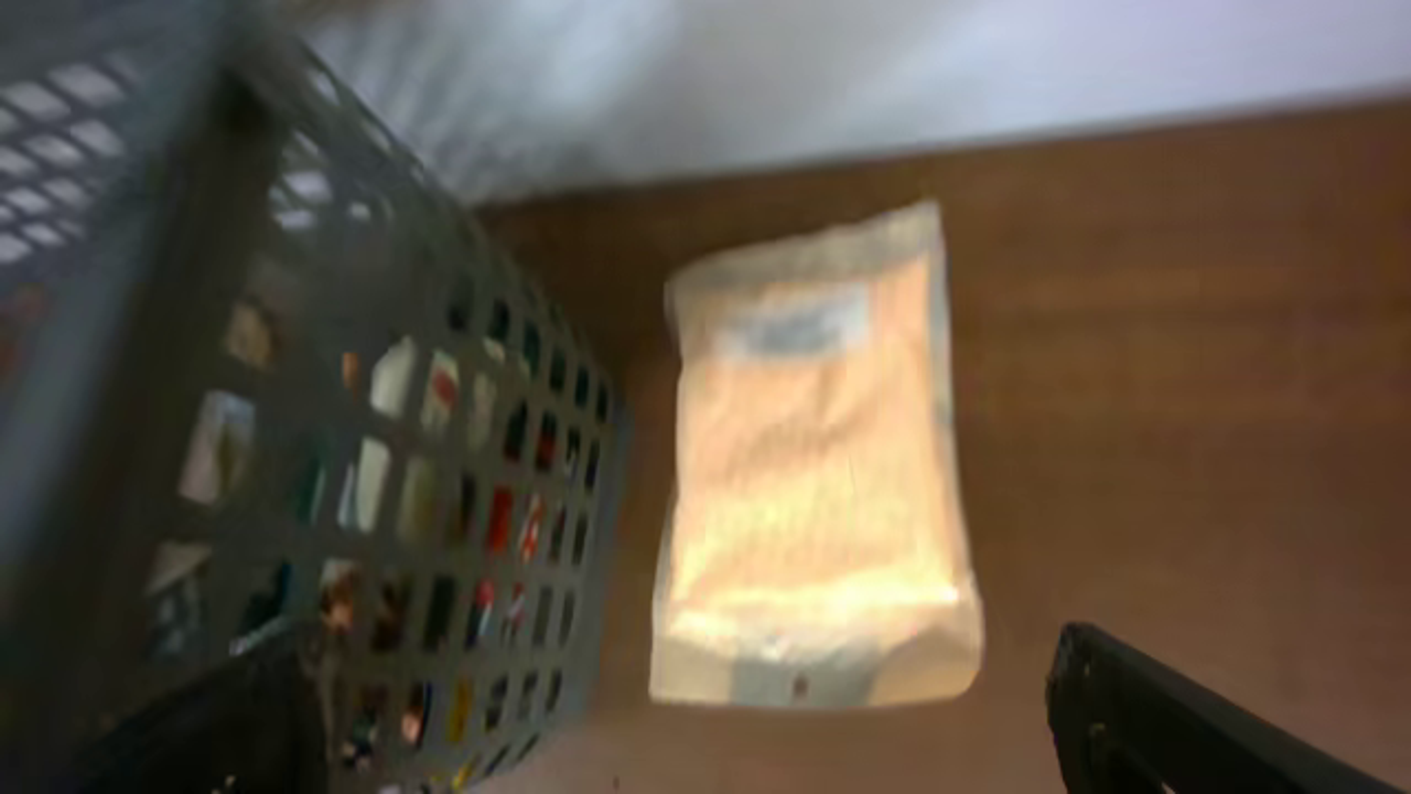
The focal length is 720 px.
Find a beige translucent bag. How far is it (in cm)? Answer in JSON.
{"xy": [816, 614], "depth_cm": 32.3}
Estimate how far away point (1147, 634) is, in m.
0.279
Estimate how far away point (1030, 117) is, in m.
0.350
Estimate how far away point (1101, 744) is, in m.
0.083
